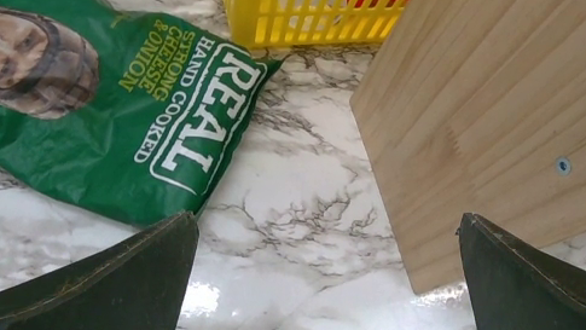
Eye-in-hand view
Does the right half of the photo contain more or less of the green bag near (116,111) than the left half? less
If the green bag near (116,111) must leave the photo by the nearest side, which way does it travel, left or right? left
